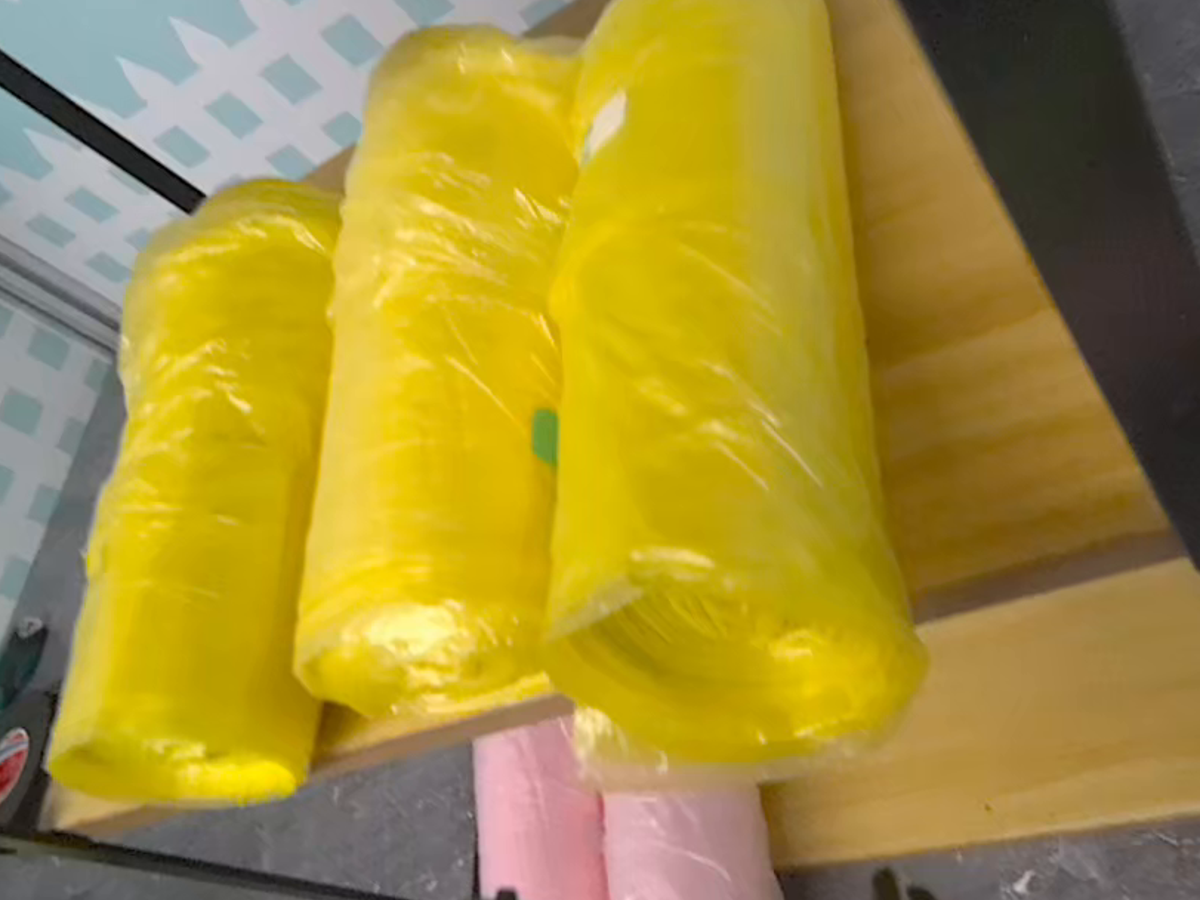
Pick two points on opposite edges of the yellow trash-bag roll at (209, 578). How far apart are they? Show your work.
Real size ≈ 13.3 cm
Endpoints: (173, 801), (275, 183)
Apparent size = √((275 - 173)² + (801 - 183)²) = 626 px
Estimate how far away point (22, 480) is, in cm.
81.4
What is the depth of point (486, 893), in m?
0.329
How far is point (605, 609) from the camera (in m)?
0.123
